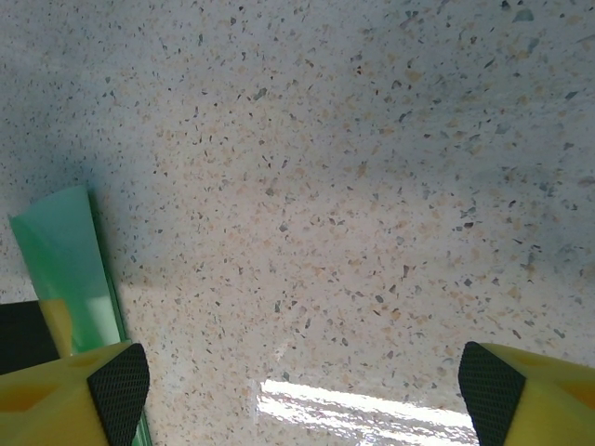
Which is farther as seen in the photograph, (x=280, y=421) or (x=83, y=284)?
(x=83, y=284)

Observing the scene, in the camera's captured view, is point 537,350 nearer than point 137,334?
Yes

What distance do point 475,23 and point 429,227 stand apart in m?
0.07

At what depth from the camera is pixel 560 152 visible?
4.48 inches

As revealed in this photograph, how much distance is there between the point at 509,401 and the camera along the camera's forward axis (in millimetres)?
73

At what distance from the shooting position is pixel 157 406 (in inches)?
8.23

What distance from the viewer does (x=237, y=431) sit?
182mm

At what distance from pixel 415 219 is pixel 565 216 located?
4.7cm

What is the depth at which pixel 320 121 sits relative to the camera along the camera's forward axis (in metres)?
0.15

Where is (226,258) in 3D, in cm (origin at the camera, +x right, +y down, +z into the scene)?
(-3.5, 1.6, 17.9)

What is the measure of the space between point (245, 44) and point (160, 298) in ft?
0.46

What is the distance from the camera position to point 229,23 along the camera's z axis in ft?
0.56

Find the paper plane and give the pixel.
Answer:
(65, 250)

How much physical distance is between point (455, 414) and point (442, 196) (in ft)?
0.27

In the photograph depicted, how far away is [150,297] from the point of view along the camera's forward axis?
0.21 meters

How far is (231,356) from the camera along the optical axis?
0.18 meters

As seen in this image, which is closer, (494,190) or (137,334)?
(494,190)

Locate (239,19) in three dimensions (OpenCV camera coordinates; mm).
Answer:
(-27, -96, 166)
